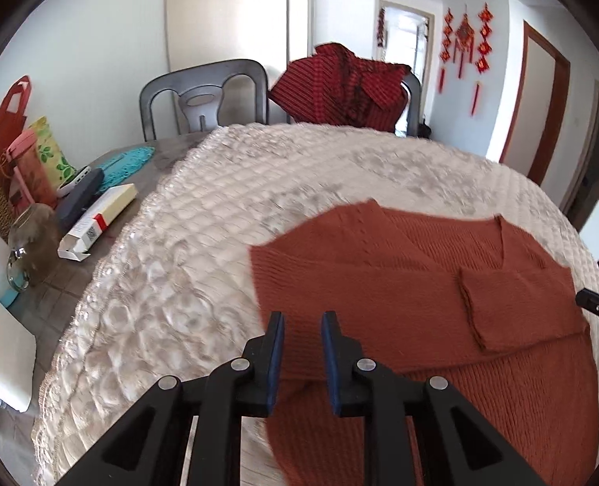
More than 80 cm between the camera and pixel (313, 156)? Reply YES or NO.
NO
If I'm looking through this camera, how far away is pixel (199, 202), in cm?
Approximately 27.8 cm.
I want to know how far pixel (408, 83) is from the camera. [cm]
Estimated at 62.9 cm.
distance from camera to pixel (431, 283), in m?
The camera is 0.175 m from pixel (431, 283).
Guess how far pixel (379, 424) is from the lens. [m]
Roughly 0.044 m from the viewpoint.
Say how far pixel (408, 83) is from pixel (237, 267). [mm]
Just about 829 mm.
